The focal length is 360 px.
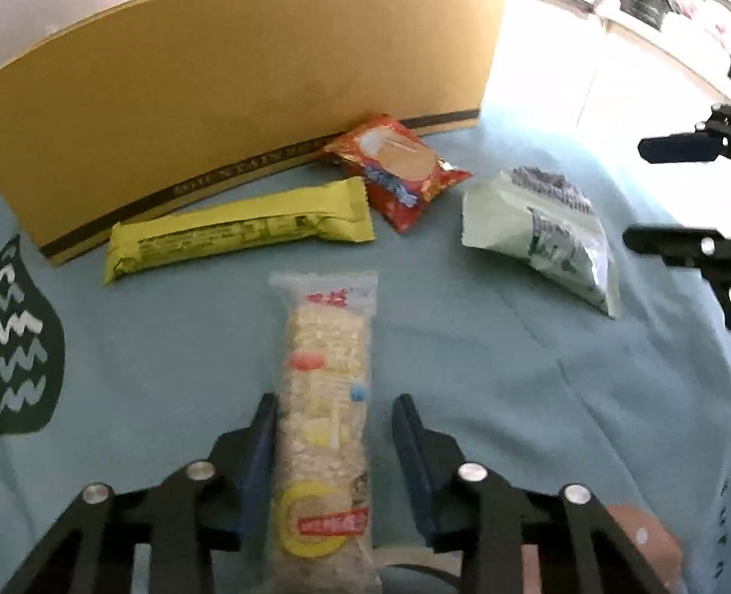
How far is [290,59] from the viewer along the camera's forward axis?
14.9cm

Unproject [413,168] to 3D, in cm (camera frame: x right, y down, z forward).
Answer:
(2.6, -6.6, 17.8)

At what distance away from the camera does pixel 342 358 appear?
0.388 feet

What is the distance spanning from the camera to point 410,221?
0.178m

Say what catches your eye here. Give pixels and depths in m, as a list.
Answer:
- tall mustard-yellow cardboard box [228, 97]: 0.148 m
- long yellow foil bar wrapper [241, 231]: 0.153 m
- red glossy biscuit packet [395, 165]: 0.178 m

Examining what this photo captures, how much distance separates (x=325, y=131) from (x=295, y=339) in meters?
0.135

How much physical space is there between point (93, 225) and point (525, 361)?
8.87 inches

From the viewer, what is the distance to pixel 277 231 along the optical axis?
0.159 metres

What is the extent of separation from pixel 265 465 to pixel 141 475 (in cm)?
5.8

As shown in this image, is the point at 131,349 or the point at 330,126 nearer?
the point at 131,349

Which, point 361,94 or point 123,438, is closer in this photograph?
point 123,438

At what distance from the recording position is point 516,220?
0.151m

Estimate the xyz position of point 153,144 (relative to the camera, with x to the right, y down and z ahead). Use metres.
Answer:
(-0.101, -0.076, 0.144)

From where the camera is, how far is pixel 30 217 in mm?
122

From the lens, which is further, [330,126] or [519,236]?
[330,126]

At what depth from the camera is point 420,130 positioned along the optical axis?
0.776 ft

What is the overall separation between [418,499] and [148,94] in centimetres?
18.5

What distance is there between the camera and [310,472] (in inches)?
3.63
